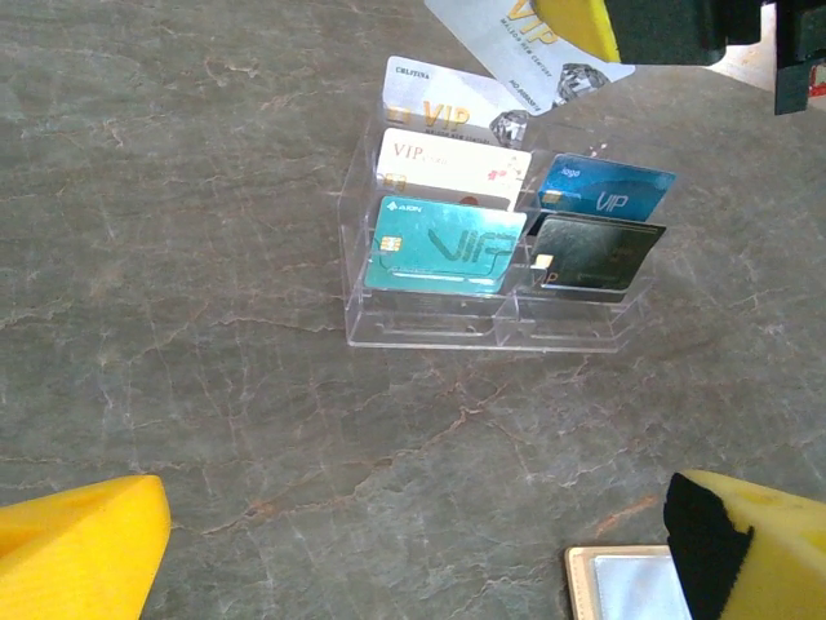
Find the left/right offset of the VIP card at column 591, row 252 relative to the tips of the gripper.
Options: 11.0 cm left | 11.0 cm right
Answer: 11.0 cm right
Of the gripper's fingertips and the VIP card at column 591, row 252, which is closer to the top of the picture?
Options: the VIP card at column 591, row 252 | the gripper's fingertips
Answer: the VIP card at column 591, row 252
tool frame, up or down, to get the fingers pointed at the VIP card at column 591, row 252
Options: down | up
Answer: down
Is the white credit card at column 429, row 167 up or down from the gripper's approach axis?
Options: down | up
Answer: up
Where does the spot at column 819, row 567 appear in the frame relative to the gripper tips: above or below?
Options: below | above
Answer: below
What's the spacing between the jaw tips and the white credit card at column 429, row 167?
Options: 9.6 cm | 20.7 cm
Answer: 20.7 cm
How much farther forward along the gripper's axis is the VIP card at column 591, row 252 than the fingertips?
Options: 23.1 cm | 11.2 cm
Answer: 23.1 cm
